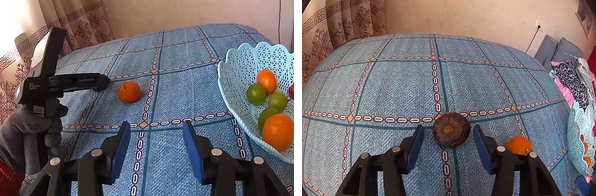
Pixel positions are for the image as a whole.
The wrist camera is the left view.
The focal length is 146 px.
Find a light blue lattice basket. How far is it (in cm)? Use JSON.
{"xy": [241, 63], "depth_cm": 19.9}
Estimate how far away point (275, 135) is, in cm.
8.7
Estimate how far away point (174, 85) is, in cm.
25.9
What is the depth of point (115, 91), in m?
0.288
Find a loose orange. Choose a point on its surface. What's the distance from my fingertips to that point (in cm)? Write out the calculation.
Where the fingertips would meet: at (157, 127), depth ≈ 12.9 cm
Loose orange: at (128, 92), depth ≈ 23.4 cm
Forward = object depth − fingertip depth = 23.4 − 12.9 = 10.5 cm
Right of the fingertips ≈ -4.6 cm
Down from the fingertips ≈ -2.9 cm
Straight-line distance = √(forward² + right² + down²) = √(10.5² + (-4.6)² + (-2.9)²) = 11.8 cm
